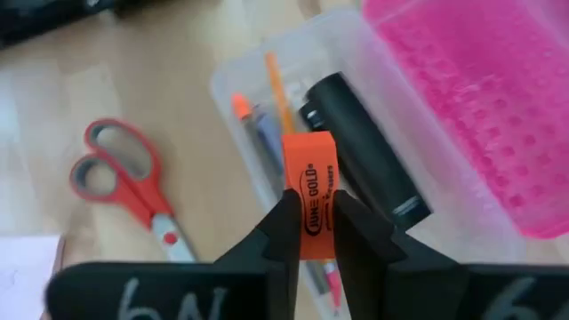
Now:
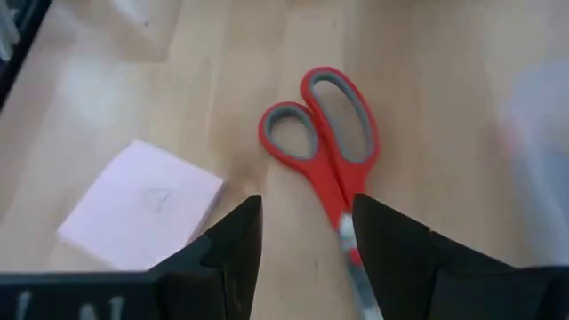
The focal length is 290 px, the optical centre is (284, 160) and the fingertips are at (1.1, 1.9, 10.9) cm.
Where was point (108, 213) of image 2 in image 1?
out of view
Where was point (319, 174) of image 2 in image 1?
[126, 197]
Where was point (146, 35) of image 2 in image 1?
out of view
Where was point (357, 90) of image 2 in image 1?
[130, 127]
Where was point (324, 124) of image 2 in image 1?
[115, 160]
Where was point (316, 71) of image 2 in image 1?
[93, 125]
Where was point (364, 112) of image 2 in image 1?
[139, 140]
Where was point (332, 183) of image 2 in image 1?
[136, 200]
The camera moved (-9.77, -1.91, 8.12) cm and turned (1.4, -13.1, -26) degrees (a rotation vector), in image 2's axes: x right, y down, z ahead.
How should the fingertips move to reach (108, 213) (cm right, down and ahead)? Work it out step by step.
Same point in image 1: out of view, so can't triangulate
Estimated depth ≈ 18.2 cm
Right of the camera = (x - centre x) * depth / focal length = (108 - 284) * 18.2 / 290 = -11.0 cm
Down from the camera = (y - centre y) * depth / focal length = (213 - 160) * 18.2 / 290 = 3.3 cm
From the fingertips = (right, down, depth) - fingertips = (-11.0, 3.3, 18.2) - (1.1, 1.9, 10.9) = (-12.1, 1.4, 7.3) cm
Between the fingers? no
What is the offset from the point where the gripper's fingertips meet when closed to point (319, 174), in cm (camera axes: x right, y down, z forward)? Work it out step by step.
Same point in image 1: (126, 197)
Lens distortion: small
Corrected for the turn = (126, 197) rotated by (-1.4, 13.1, 26) degrees = (200, 148)
Disparity in x = 200 - 319 = -119 px
Pixels from centre = 200 - 284 = -84 px
Depth = (focal length * move right - pixels from centre * move ahead) / disparity = (290 * (-9.77) - (-84) * 8.12) / (-119) = (-2833.3 - (-682.08)) / (-119) = -2151.22 / (-119) = 18.1 cm
Right of the camera = (x - centre x) * depth / focal length = (319 - 284) * 18.1 / 290 = 2.2 cm
Down from the camera = (y - centre y) * depth / focal length = (174 - 160) * 18.1 / 290 = 0.9 cm
From the fingertips = (right, down, depth) - fingertips = (2.2, 0.9, 18.1) - (1.1, 1.9, 10.9) = (1.1, -1.0, 7.2) cm
Between the fingers? no
